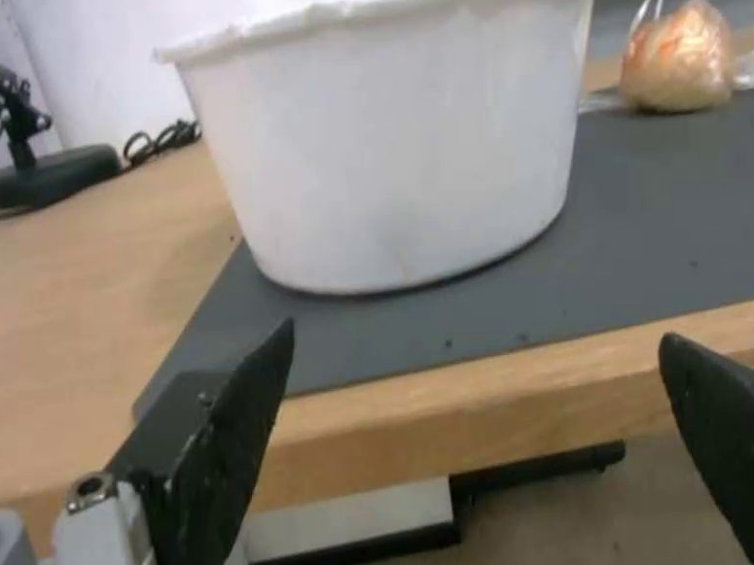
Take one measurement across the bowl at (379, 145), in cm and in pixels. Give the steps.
Real span ≈ 17.5 cm
Endpoints: (208, 145), (573, 145)
Span in pixels = 573 − 208 = 365 px
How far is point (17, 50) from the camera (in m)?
0.642
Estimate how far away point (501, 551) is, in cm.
110.2
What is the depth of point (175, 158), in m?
0.624
